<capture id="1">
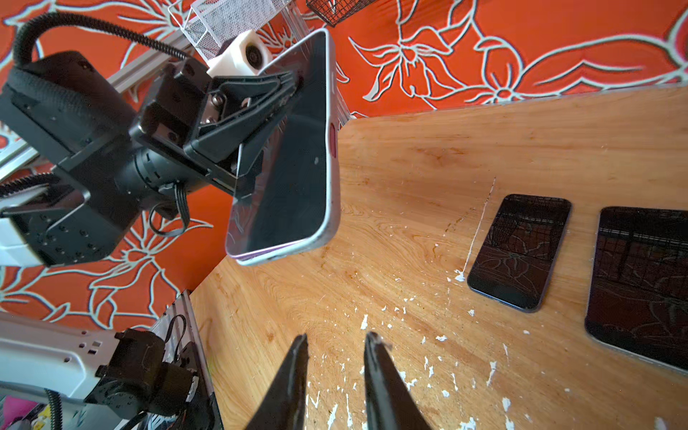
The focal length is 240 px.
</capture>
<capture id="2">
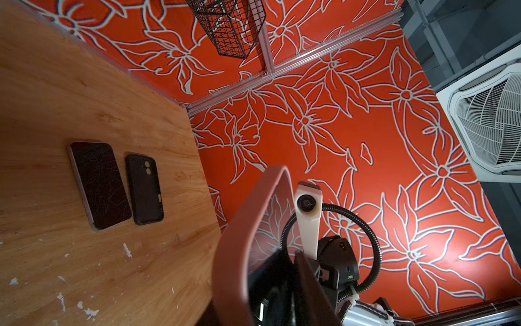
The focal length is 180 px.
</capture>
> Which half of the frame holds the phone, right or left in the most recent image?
left
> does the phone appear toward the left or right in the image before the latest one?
right
